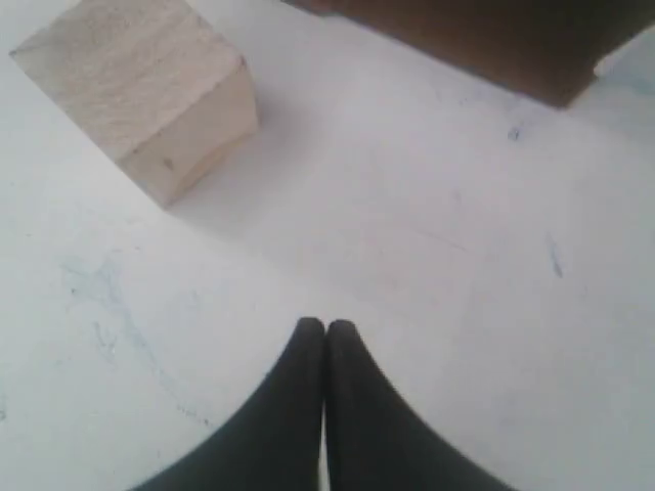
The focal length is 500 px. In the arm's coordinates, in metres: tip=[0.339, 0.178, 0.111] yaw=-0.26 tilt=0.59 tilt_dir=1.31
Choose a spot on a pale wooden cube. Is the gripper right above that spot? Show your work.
Pale wooden cube: pixel (141, 74)
Going straight down, the gripper lands at: (318, 351)
Offset right in the image ≈ -0.067 m
Offset up in the image ≈ 0.097 m
Image right, in the arm's axes = (cos(yaw), sin(yaw)) = (cos(-0.26), sin(-0.26)) = (0.966, -0.257)
Image up, in the arm's axes = (-sin(yaw), cos(yaw)) = (0.257, 0.966)
Move = offset right × image right + offset up × image up = -0.067 × (0.966, -0.257) + 0.097 × (0.257, 0.966) = (-0.040, 0.111) m
Goal = tip + move = (0.339, 0.178) + (-0.040, 0.111) = (0.299, 0.289) m
Distance to move = √((-0.040)² + 0.111²) = 0.118 m
Lined up (within 0.02 m)? 0.118 ≥ 0.02, so no
